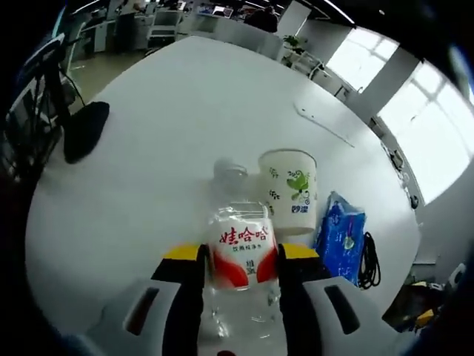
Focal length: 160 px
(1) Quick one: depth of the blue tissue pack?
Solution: roughly 6.6 inches
